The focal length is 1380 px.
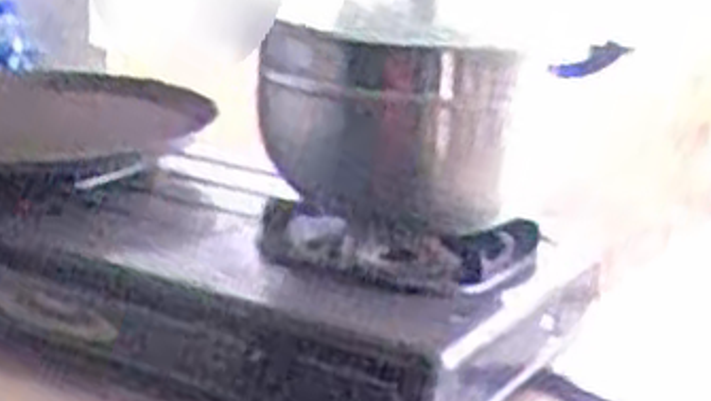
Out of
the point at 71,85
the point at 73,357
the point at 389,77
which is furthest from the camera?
the point at 71,85

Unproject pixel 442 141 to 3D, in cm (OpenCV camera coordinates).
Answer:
(6.6, -4.5, 106.0)

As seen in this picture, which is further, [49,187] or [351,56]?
[49,187]

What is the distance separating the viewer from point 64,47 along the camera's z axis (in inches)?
61.68

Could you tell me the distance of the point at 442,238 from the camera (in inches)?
46.51

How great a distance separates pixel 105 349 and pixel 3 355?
114 millimetres

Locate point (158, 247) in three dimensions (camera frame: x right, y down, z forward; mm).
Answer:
(-170, 40, 1179)

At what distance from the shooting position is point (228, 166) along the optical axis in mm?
1365

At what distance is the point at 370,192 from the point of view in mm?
1157

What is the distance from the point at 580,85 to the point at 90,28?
661 millimetres

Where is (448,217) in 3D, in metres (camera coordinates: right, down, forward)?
(0.078, 0.014, 1.159)

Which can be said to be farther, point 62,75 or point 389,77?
point 62,75

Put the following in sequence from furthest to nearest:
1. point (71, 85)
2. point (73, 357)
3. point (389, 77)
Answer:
1. point (71, 85)
2. point (73, 357)
3. point (389, 77)

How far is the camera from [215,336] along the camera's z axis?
1.055m

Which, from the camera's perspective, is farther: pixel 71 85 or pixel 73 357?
pixel 71 85

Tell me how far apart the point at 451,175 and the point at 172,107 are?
1.319 ft

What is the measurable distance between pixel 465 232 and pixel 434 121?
0.152 m

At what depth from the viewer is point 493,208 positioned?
1.131 meters

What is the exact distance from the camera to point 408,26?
3.879 ft

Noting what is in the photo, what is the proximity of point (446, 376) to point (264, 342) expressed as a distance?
0.478 feet

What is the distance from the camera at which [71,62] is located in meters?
1.591

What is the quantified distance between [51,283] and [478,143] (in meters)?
0.375

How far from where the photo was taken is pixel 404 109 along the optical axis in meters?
1.050
